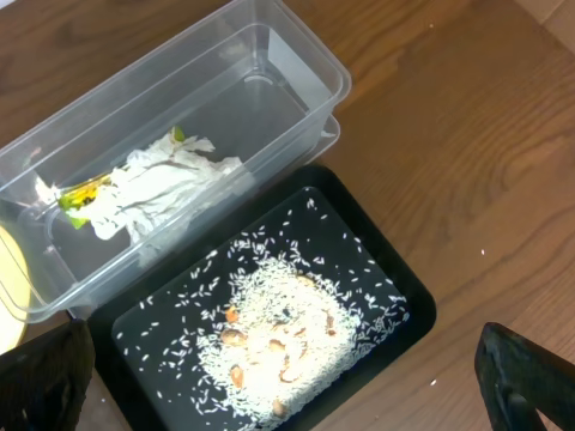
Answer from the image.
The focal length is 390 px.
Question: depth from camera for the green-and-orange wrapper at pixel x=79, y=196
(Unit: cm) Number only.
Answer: 36.5

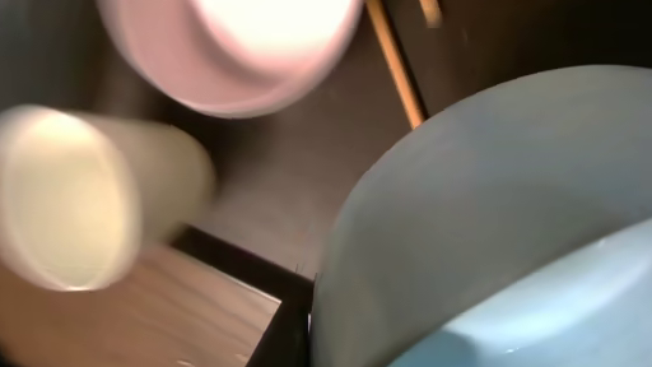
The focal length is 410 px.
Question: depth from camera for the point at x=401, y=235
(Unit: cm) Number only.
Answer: 7.3

